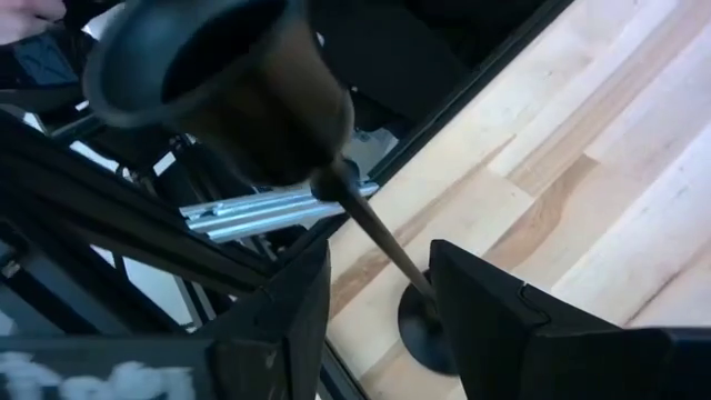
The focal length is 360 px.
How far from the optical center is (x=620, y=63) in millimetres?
279

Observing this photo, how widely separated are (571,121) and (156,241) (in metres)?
0.29

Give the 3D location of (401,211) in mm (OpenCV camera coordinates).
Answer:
(40, 12, 300)

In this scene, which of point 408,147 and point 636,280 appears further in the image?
point 408,147

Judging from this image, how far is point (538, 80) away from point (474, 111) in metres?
0.06

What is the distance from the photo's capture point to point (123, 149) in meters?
0.38

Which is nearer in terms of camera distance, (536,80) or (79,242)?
(79,242)

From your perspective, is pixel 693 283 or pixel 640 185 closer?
pixel 693 283

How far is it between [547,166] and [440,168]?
0.08m

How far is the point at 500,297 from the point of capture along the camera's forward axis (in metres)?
0.07

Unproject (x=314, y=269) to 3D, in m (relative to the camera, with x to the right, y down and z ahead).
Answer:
(-0.009, 0.017, 0.084)

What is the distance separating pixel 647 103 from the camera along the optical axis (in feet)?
0.85

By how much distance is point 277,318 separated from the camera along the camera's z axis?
0.204 ft

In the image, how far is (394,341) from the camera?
0.27 metres

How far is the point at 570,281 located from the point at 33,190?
0.29 metres

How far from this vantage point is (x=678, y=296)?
8.73 inches

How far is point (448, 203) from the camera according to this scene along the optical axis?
0.952 ft
